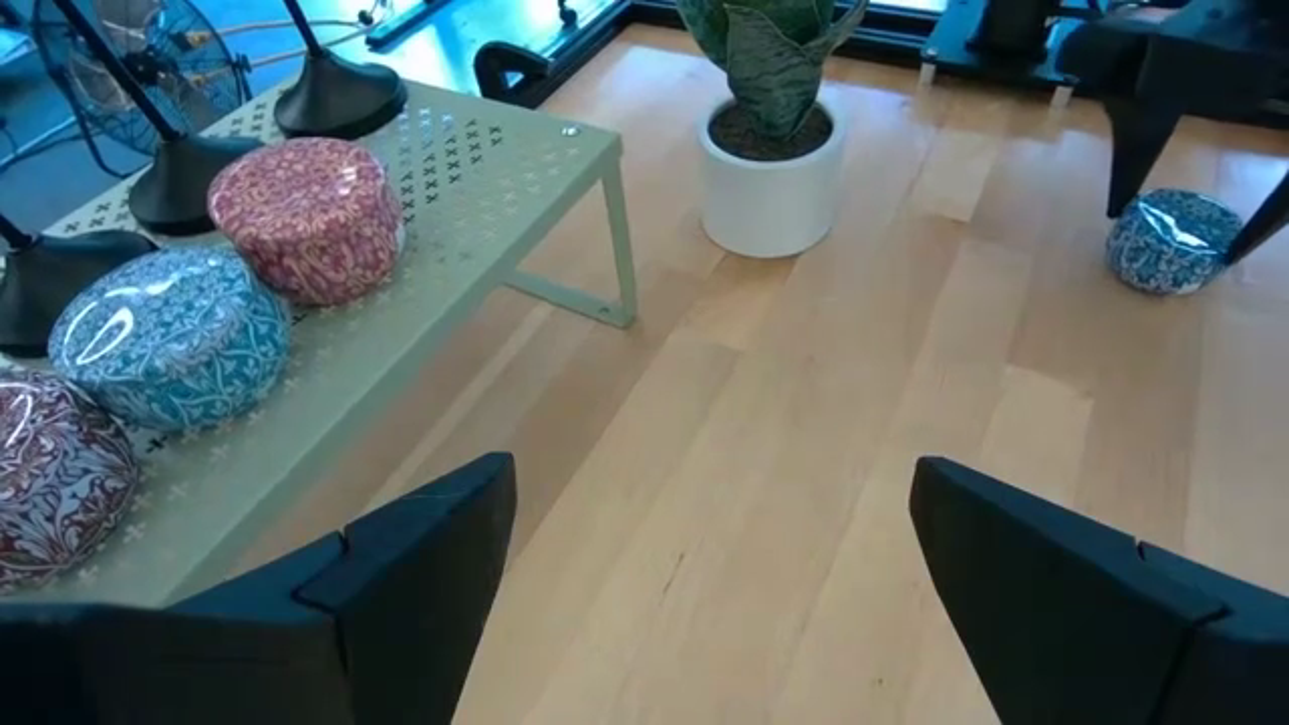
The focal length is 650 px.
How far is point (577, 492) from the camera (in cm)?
35.2
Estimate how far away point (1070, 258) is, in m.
0.43
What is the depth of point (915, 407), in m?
0.37
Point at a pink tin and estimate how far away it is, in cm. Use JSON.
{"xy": [303, 212], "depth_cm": 22.8}
